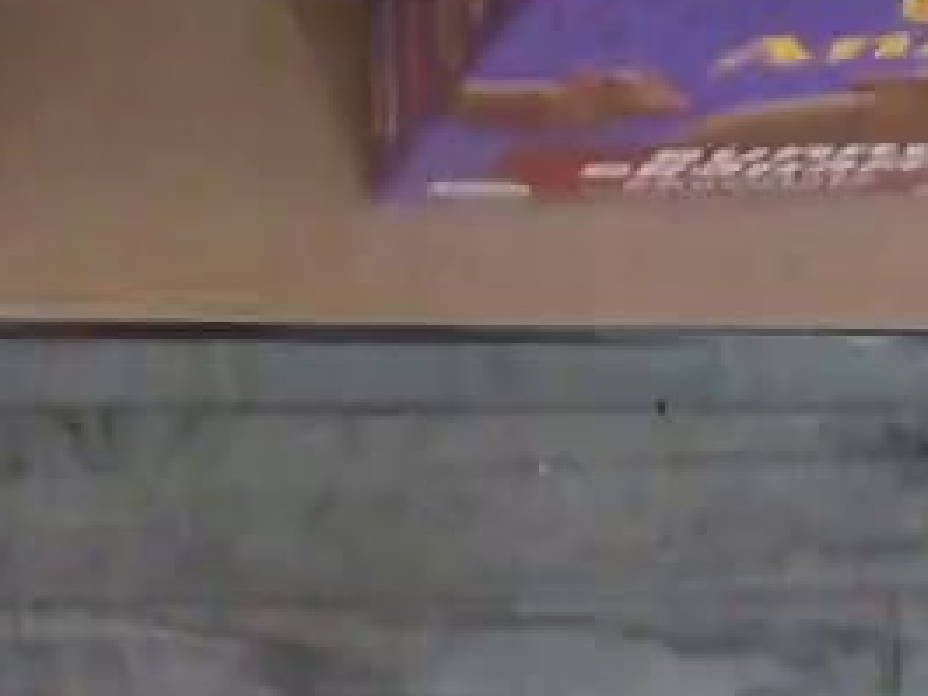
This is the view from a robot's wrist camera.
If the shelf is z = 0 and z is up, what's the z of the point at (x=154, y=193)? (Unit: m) Approximately 0.000 meters.
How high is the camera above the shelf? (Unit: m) Approximately 0.446 meters.
